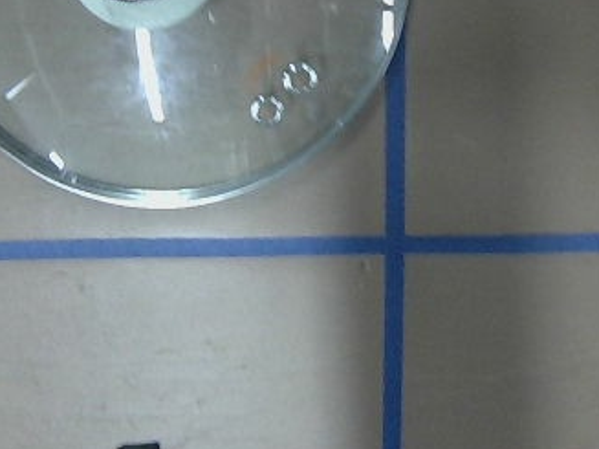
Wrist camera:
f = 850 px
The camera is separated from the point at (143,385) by 45.3 centimeters.
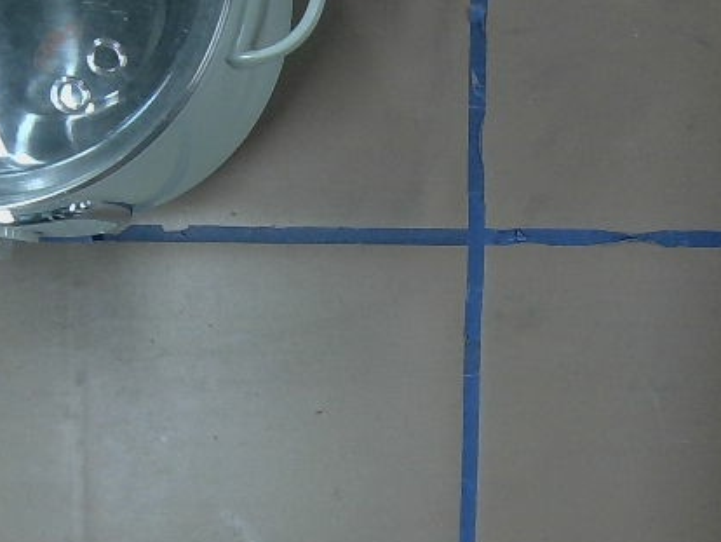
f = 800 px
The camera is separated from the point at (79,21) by 37.2 centimeters.
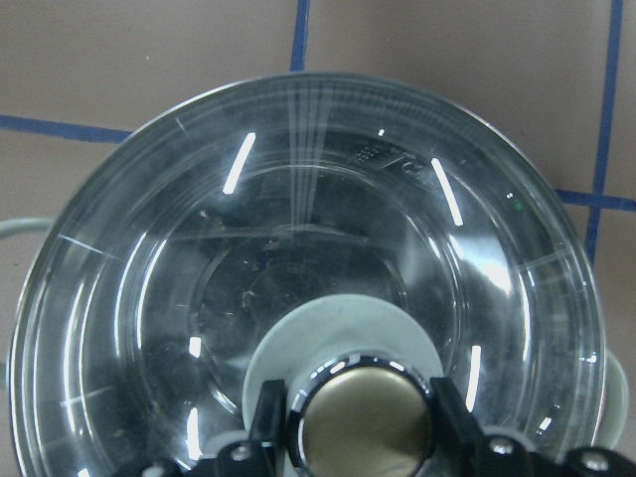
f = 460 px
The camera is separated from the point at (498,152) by 19.5 centimeters.
